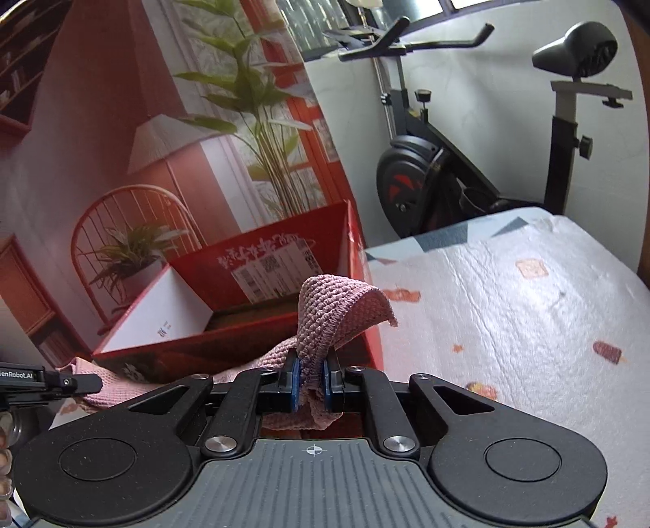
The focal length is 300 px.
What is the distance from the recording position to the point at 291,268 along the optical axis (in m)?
0.441

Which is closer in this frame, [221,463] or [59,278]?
[221,463]

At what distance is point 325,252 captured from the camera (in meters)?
0.423

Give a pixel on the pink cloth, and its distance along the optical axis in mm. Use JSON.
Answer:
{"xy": [332, 306], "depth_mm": 127}

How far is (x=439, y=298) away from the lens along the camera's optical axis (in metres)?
0.355

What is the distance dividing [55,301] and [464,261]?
108.6cm

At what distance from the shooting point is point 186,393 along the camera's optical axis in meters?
0.080

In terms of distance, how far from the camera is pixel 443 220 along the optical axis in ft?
3.266

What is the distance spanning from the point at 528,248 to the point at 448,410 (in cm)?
41.5

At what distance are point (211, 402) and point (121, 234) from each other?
866 millimetres

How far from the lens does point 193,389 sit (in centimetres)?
8.3

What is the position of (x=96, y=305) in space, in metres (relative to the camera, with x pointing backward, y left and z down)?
(-0.787, 0.676, 0.069)

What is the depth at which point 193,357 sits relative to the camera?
24.4cm

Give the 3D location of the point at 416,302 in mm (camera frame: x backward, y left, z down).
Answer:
(-368, -134, 23)

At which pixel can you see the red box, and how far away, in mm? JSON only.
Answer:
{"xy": [259, 276], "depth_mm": 456}

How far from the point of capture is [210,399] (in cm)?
8.6

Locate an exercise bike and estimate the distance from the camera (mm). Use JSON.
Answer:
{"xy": [447, 174], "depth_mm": 869}

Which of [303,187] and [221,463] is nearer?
[221,463]

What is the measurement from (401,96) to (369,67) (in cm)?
49.9

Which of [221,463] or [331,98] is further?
[331,98]
